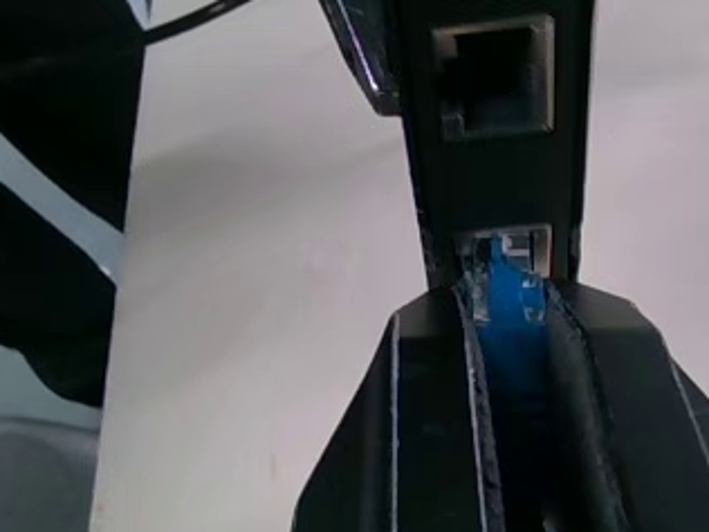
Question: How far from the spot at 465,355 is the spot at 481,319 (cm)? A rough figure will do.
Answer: 1 cm

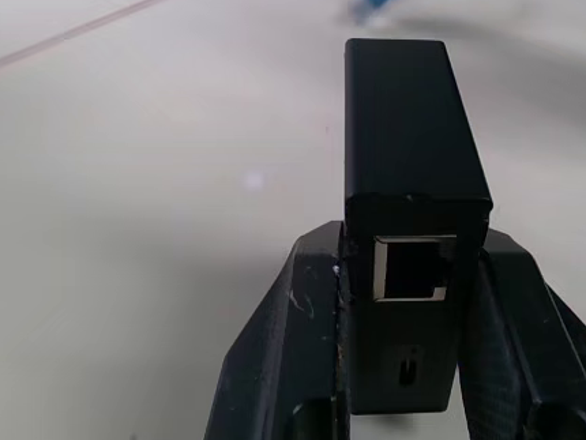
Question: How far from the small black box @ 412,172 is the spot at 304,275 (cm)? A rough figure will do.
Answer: 2 cm

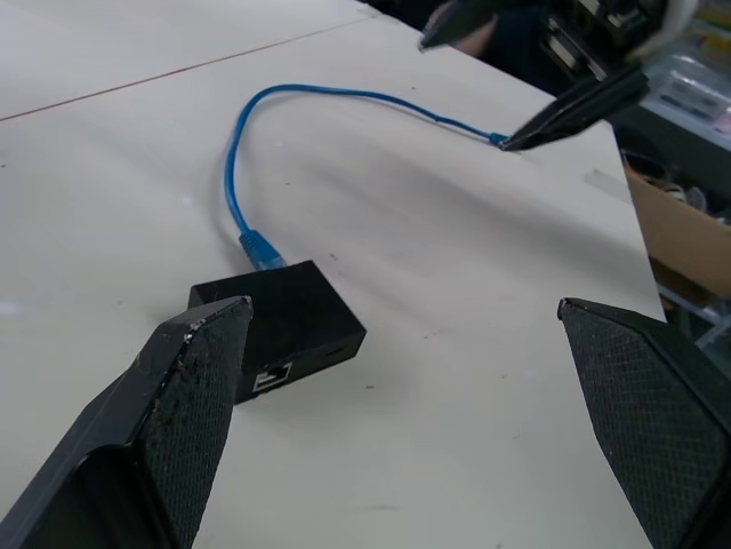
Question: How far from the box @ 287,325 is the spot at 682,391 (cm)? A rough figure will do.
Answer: 12 cm

